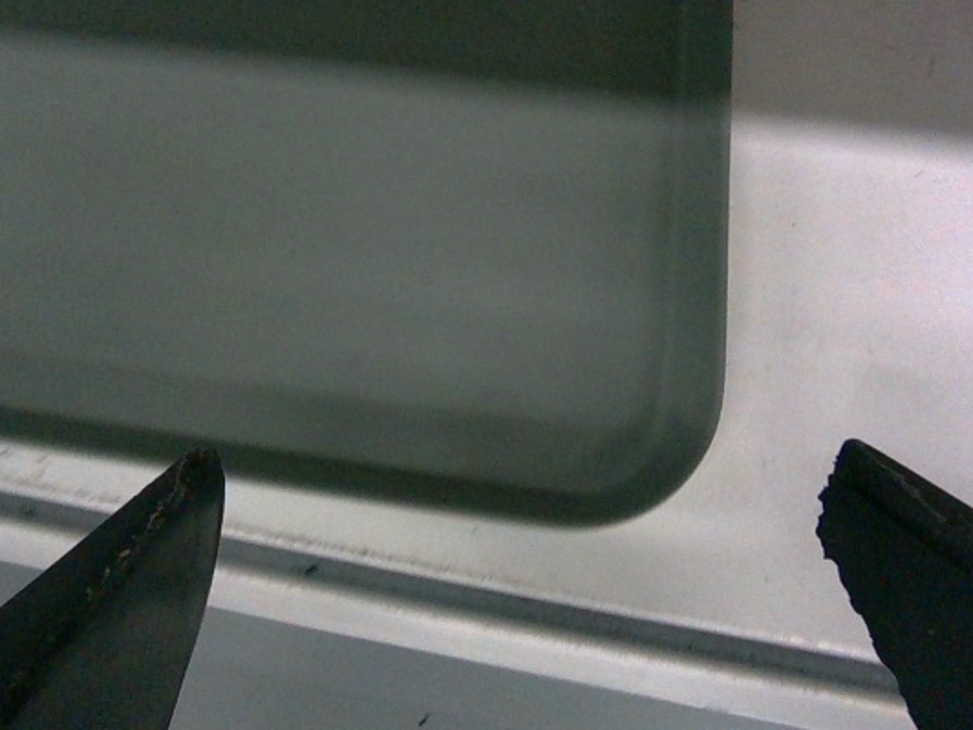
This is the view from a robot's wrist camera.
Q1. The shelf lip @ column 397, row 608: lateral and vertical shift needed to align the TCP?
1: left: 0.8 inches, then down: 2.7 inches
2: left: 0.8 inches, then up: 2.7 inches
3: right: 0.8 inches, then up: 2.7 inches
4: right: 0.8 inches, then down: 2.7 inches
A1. 1

